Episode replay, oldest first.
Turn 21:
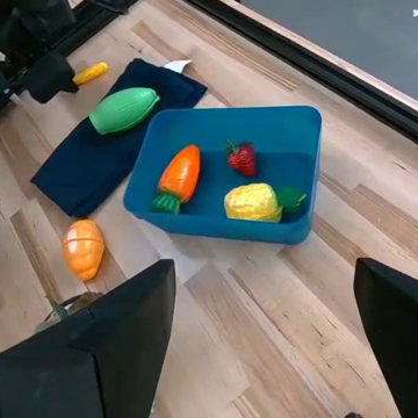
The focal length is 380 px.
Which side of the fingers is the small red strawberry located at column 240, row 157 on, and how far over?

Left by 0.003 m.

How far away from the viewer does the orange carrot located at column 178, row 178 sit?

0.408 m.

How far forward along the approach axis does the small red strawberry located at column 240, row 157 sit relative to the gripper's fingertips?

0.303 m.

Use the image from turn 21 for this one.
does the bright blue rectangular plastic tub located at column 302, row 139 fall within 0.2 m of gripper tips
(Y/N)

N.

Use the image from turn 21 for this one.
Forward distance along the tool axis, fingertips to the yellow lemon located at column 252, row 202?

0.237 m.

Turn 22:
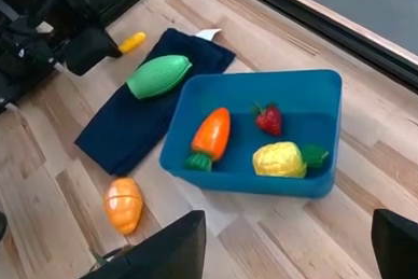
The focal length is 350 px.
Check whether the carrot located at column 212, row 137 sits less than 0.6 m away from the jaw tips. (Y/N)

Y.

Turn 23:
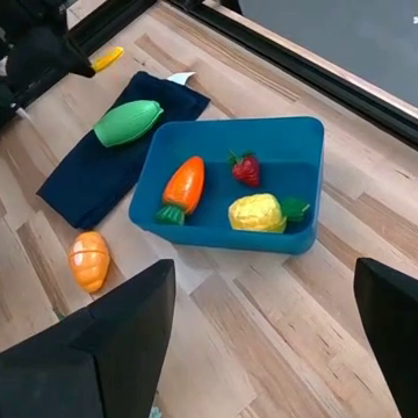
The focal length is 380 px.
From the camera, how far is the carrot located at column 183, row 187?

0.412 m.

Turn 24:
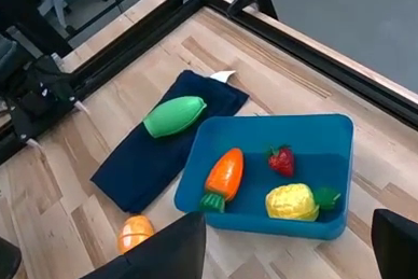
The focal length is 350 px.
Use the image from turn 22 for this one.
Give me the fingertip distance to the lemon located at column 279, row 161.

0.245 m.

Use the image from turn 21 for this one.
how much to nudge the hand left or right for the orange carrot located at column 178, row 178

Left by 0.071 m.

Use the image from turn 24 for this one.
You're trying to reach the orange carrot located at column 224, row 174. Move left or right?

Left.

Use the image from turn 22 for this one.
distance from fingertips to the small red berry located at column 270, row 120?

0.304 m.

